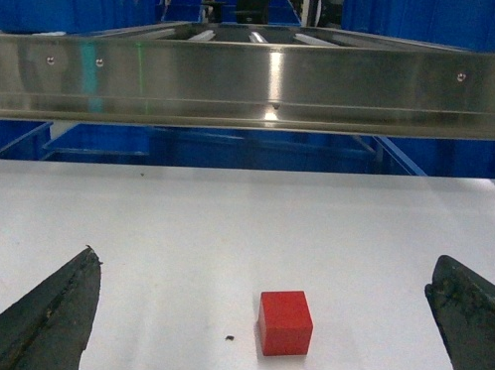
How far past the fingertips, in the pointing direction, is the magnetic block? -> about 4.9 inches
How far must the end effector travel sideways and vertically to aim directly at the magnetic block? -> right: 1.2 inches, down: 6.8 inches
